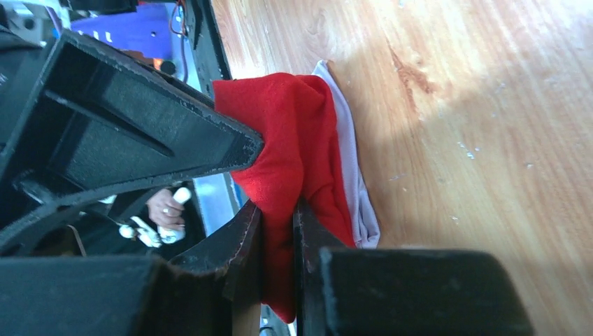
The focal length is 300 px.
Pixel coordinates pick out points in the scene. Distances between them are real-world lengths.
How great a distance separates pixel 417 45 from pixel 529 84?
0.038 meters

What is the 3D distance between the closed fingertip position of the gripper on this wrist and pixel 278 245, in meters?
0.033

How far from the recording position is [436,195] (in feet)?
0.346

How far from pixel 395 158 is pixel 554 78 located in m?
0.058

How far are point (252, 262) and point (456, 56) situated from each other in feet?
0.285

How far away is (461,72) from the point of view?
0.292ft

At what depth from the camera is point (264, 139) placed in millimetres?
123

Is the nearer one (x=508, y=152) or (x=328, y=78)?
(x=508, y=152)

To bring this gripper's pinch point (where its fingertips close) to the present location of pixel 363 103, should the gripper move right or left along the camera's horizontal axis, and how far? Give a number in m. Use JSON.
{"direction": "right", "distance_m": 0.037}

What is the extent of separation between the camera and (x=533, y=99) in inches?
2.88

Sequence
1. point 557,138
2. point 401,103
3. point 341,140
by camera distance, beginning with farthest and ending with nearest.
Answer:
point 341,140
point 401,103
point 557,138

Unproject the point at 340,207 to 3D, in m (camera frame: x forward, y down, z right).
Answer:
(0.143, 0.020, 0.023)

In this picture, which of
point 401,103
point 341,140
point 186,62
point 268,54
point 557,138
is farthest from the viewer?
point 186,62

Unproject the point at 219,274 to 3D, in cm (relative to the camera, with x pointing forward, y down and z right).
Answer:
(5.3, 1.9, -1.3)

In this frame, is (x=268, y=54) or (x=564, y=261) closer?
(x=564, y=261)

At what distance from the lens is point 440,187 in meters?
0.103

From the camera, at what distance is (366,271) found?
0.107 ft

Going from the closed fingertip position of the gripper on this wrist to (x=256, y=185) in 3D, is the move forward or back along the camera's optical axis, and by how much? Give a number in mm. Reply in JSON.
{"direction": "back", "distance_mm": 29}

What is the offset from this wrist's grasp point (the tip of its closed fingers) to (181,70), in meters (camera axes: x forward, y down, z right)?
(0.513, -0.230, -0.242)

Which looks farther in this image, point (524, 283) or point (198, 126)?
point (198, 126)

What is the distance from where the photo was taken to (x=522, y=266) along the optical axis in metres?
0.083

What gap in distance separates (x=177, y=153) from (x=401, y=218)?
95 millimetres

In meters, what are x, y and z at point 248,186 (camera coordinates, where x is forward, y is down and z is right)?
(0.123, 0.008, -0.018)

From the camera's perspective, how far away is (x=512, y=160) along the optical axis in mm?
80

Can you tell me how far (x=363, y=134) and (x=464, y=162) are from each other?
0.050 meters

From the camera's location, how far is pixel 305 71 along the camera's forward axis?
173mm
